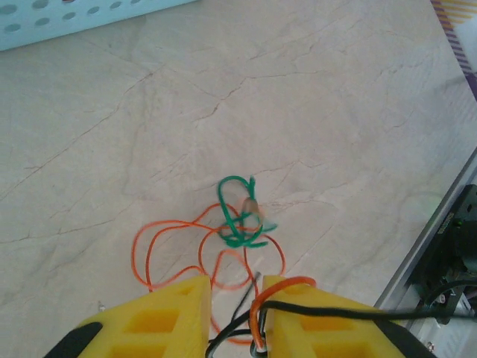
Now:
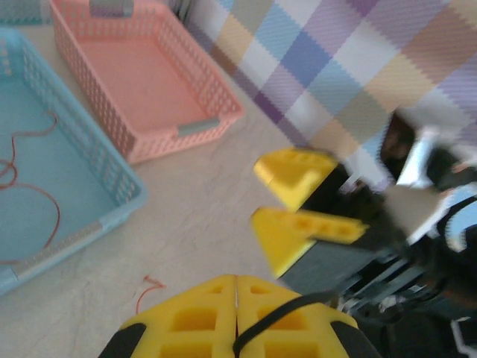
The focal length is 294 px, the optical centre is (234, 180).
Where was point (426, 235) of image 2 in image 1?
out of view
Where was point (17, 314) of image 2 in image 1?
[43, 87]
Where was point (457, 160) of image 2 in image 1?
moved
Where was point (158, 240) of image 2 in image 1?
[248, 43]
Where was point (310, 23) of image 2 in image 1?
out of view
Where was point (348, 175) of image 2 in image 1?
moved
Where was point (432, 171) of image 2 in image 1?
moved
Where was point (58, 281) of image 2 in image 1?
[105, 57]
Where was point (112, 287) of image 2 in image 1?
[185, 90]
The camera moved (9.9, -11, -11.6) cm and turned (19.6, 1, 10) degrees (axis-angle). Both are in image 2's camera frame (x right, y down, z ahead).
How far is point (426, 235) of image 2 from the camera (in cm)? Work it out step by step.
Match in image 1: out of view, so can't triangulate
Depth ≈ 21.2 cm
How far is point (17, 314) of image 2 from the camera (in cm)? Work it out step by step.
Match in image 1: (43, 87)
Lens distortion: small
Without the rotation = (43, 87) rotated by (-19.6, -1, -10) degrees = (37, 224)
Shift in y = 224 − 314 = -90 px
Pixels from centre = 224 − 180 = 44 px
Depth = (focal length × move down − pixels from centre × move ahead) ÷ shift = (294 × (-11) − 44 × (-11.6)) ÷ (-90) = (-3234 − (-510.4)) ÷ (-90) = -2723.6 ÷ (-90) = 30.3 cm
